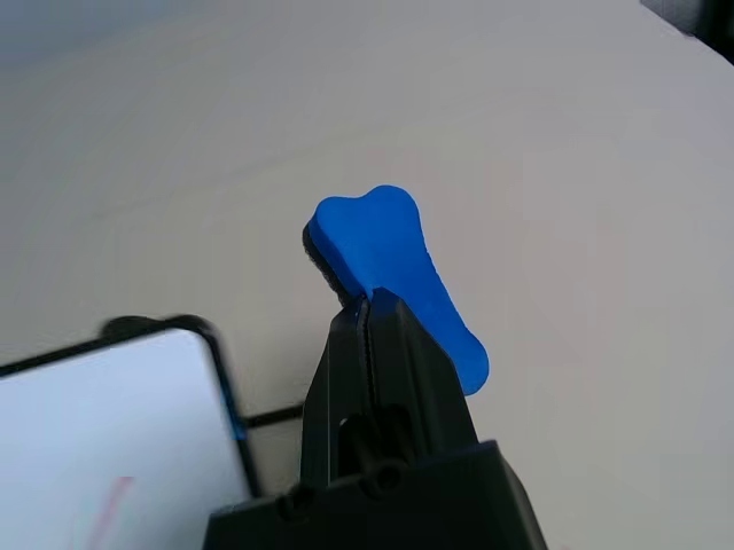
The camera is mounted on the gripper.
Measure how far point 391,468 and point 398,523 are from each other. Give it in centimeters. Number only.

0.8

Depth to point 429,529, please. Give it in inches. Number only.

2.3

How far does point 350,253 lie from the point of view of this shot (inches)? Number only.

5.3

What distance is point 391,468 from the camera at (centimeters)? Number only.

6.6

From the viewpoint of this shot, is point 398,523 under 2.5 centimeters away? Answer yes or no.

no

